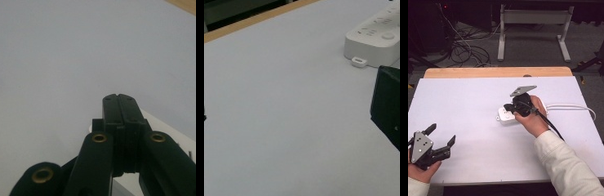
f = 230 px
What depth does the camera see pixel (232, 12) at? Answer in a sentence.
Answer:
Its depth is about 1593mm.
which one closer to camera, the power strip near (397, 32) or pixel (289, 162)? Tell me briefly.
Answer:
Pixel (289, 162), it seems.
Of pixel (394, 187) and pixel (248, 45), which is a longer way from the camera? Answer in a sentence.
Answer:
Pixel (248, 45) is farther.
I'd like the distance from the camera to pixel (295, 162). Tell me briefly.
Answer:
Close to 210mm.
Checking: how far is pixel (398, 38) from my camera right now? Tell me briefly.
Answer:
307mm or so.
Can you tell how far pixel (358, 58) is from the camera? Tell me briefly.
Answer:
320mm, roughly.
